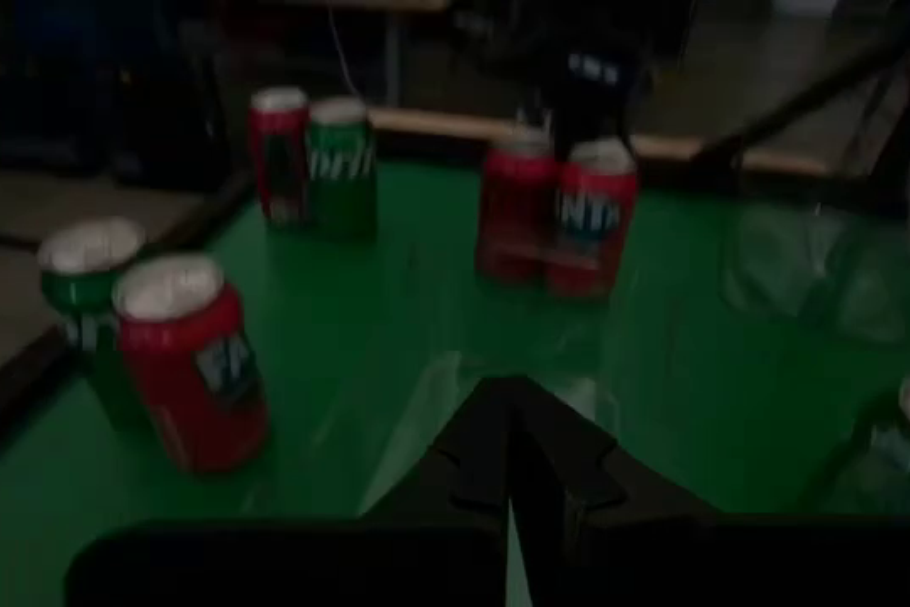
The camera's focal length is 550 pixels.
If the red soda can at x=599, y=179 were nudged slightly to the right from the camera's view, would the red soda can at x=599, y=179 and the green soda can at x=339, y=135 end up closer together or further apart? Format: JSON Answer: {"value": "further apart"}
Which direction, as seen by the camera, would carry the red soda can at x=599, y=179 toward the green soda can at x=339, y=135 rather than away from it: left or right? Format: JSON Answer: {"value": "left"}
